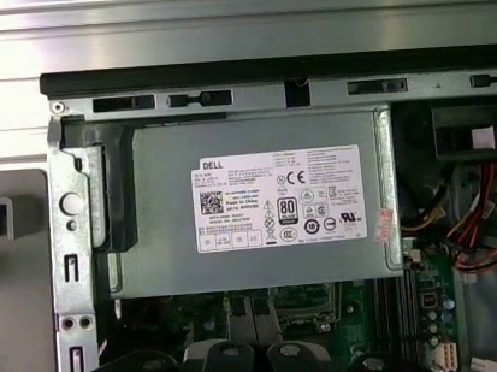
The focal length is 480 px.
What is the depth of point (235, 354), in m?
0.115
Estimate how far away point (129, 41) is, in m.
0.379
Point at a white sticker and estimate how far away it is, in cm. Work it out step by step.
Position in the image: (299, 196)
Edges: (194, 206), (361, 191)
Size in pixels = √((361 − 194)² + (206 − 191)²) = 168 px
Actual size ≈ 7.6 cm
Distance from the camera = focal length × actual size / size in pixels = 480 × 7.6 / 168 = 21.7 cm
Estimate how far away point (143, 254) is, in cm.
21.3
